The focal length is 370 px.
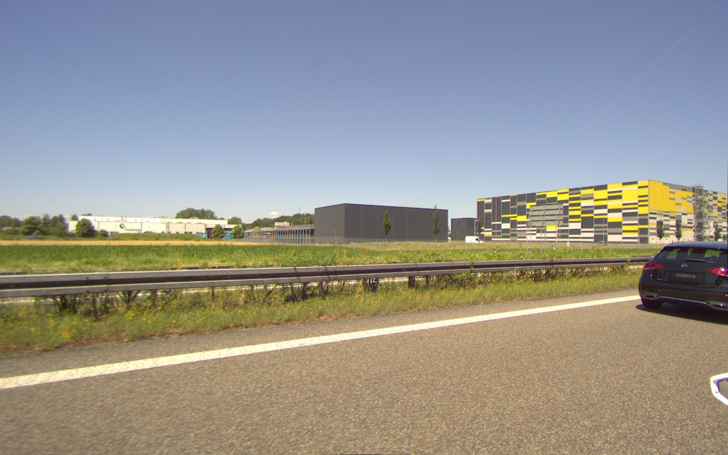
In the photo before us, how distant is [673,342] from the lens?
529cm

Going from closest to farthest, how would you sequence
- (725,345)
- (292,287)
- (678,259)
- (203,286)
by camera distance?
(725,345)
(678,259)
(203,286)
(292,287)

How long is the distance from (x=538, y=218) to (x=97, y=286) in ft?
158

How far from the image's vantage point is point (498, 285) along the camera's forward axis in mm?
9244

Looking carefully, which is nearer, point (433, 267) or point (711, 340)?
point (711, 340)

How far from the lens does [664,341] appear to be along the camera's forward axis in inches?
210

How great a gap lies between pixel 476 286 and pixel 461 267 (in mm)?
711

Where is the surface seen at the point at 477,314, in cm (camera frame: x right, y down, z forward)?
(198, 145, 669)

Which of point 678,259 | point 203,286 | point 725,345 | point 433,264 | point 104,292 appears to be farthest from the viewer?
point 433,264

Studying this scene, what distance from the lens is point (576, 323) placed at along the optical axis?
242 inches

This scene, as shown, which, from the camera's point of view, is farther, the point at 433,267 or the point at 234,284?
the point at 433,267

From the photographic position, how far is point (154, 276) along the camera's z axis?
20.6 feet

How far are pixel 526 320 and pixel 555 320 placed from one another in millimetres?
505

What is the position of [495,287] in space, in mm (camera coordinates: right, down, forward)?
(3206, 1357, 9272)

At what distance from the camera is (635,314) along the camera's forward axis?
273 inches

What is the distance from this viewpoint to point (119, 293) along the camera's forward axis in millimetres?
6286

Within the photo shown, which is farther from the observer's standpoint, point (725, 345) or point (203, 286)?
point (203, 286)

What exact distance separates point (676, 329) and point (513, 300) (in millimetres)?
2804

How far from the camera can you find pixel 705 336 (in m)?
5.63

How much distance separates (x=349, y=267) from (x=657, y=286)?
539 centimetres

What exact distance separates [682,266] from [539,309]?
7.72 ft

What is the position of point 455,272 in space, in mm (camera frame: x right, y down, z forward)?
(2293, 1056, 9661)

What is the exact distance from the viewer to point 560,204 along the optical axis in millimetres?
44425
